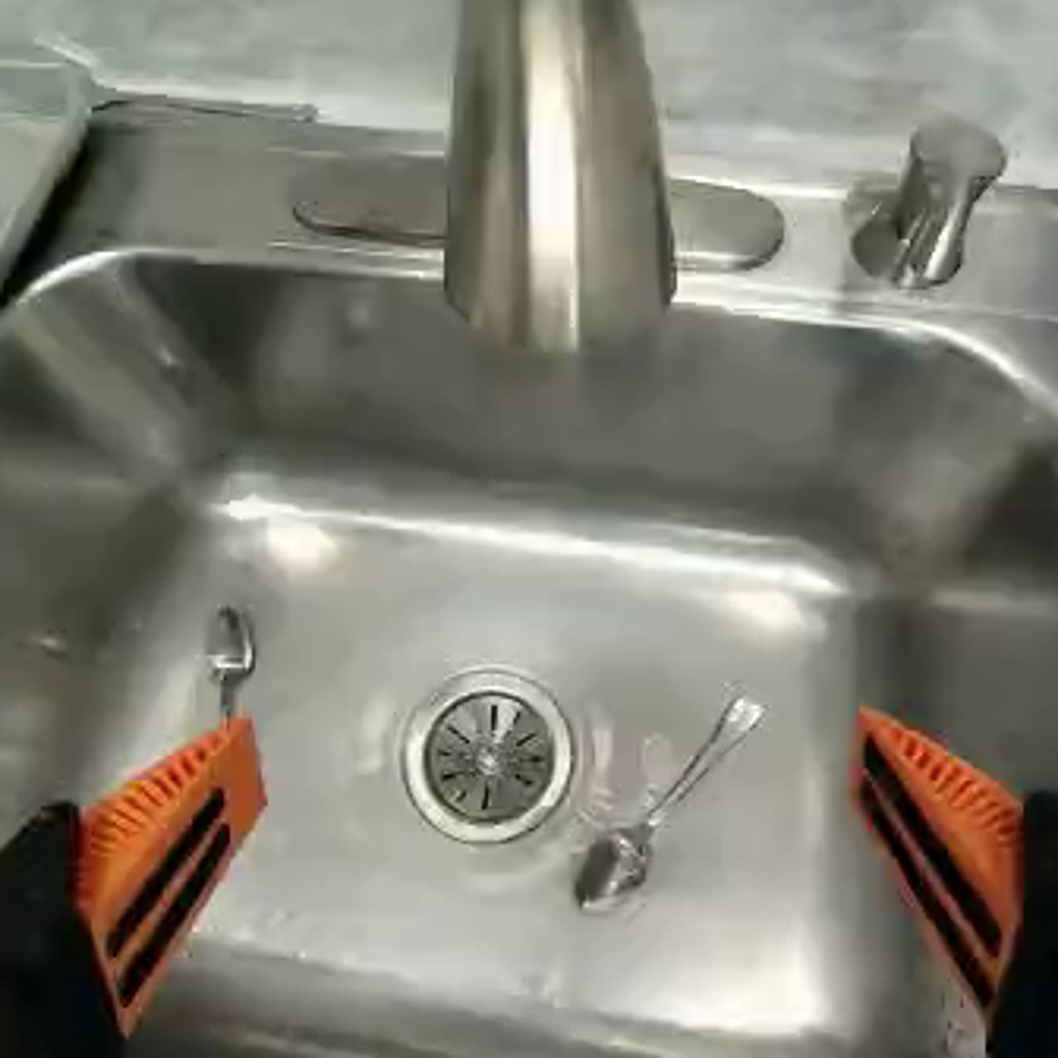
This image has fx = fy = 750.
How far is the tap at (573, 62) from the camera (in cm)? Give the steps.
Real span ~ 4.1 cm
Edges: (455, 62), (647, 62)
Span in pixels = 647 - 455 = 192 px
Distance = focal length * real span / span in pixels = 750 * 4.1 / 192 = 16.0 cm
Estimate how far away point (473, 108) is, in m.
0.15
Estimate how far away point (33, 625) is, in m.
0.42
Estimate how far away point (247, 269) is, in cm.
40.1
